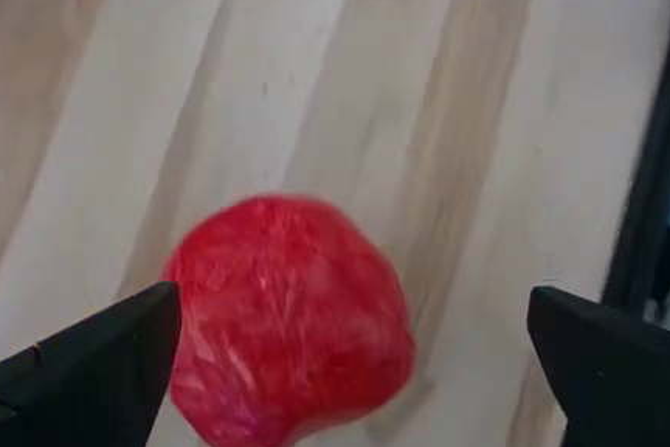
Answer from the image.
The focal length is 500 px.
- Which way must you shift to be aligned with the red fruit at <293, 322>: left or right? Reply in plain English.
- To bring the tool in line with the red fruit at <293, 322>, nudge it left.
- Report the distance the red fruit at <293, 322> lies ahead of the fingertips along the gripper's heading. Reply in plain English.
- The forward distance from the fingertips along the approach axis to the red fruit at <293, 322> is 0.02 metres.
